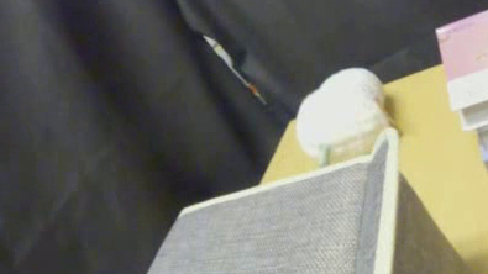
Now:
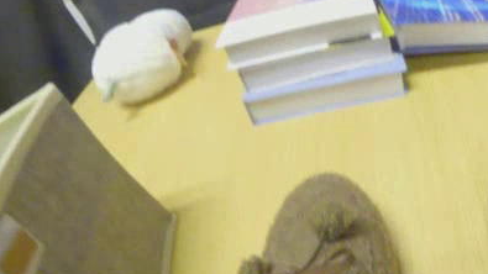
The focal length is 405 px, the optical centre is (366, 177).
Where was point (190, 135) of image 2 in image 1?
[429, 194]
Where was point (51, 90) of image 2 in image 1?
[335, 175]
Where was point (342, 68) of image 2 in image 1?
out of view
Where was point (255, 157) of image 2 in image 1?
out of view
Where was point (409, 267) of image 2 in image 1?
out of view
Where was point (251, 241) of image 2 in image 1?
out of view
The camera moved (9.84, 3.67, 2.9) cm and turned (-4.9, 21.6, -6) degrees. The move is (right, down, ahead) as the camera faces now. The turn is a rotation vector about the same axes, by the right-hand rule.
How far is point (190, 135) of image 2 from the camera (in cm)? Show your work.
In image 1: (429, 194)
Lens distortion: too large to triangulate
Depth ≈ 43.9 cm
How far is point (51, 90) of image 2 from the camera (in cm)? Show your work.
In image 1: (335, 175)
Lens distortion: too large to triangulate
Depth ≈ 20.5 cm
